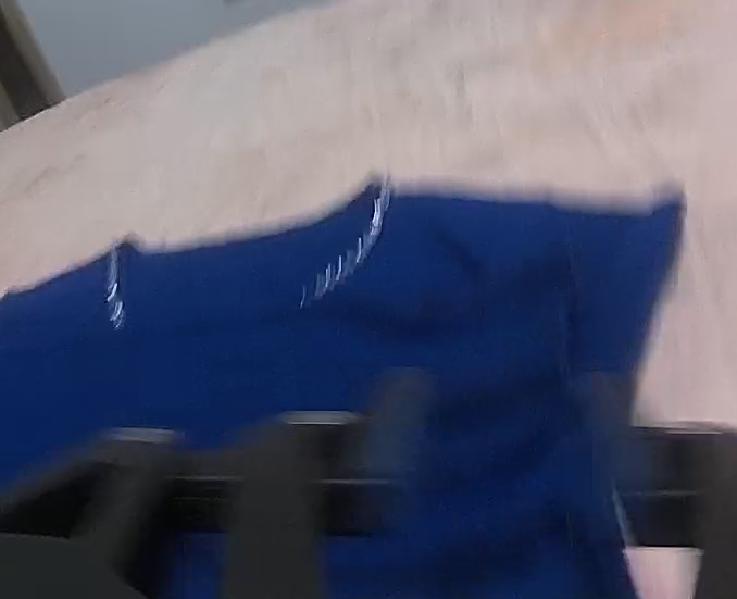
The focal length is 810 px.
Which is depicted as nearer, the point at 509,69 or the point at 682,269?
the point at 682,269

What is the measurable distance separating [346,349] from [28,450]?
0.549ft

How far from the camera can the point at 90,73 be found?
1679 millimetres

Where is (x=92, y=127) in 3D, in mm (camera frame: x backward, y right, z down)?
(-805, -295, -171)

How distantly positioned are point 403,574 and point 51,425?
0.22 meters

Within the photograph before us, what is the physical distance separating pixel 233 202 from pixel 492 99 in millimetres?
172

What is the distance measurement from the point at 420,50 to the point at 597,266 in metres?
0.34

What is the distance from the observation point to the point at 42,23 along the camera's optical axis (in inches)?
63.46

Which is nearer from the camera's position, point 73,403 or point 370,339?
point 370,339

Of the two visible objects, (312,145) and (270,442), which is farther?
(312,145)

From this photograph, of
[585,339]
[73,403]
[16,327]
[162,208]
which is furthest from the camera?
[162,208]

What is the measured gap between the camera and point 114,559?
0.233 feet

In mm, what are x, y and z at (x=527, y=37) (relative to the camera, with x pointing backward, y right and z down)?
(-514, 104, -175)

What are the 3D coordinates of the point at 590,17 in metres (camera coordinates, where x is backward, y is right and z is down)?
(-0.495, 0.144, -0.185)

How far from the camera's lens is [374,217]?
39.3 centimetres

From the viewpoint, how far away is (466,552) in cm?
21.5

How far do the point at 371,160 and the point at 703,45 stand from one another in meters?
0.20

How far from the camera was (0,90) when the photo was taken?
143.0cm

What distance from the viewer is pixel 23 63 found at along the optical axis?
142.3 cm

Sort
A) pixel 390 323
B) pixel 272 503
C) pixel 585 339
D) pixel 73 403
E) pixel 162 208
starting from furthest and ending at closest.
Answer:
1. pixel 162 208
2. pixel 73 403
3. pixel 390 323
4. pixel 585 339
5. pixel 272 503

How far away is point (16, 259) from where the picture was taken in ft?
1.91

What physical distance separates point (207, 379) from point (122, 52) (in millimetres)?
1499

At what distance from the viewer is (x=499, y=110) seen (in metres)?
0.44
